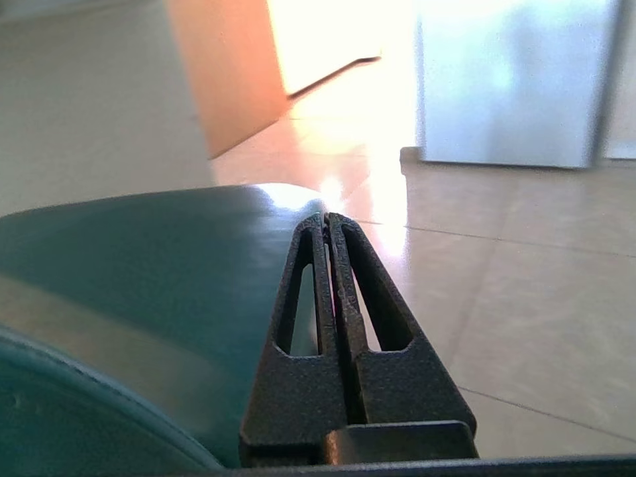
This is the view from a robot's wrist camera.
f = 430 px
- Depth estimate for the spot at (x=607, y=403), please.
[a] 1.446 meters
[b] 2.488 meters
[c] 0.840 meters
- c
- Next: the spot at (x=158, y=73) or the spot at (x=413, y=228), which is closer to the camera?
[a] the spot at (x=158, y=73)
[b] the spot at (x=413, y=228)
- a
- Which has the lower depth value, the spot at (x=499, y=372) or the spot at (x=126, y=167)?
[a] the spot at (x=126, y=167)
[b] the spot at (x=499, y=372)
- a
- How far is the spot at (x=607, y=403) to the spot at (x=158, y=73)?
[a] 1.064 meters
[b] 0.523 meters
- a
- Distance of the spot at (x=541, y=388) from the lens?
[a] 0.533 meters
[b] 0.885 meters
- b
- How far is it from the spot at (x=413, y=228) over to the spot at (x=487, y=432)?
[a] 1.719 meters
[b] 0.357 meters
[c] 0.783 meters
- c
- Camera distance of the spot at (x=487, y=432)?
[a] 1.951 meters
[b] 0.816 meters
[c] 1.262 meters
- b
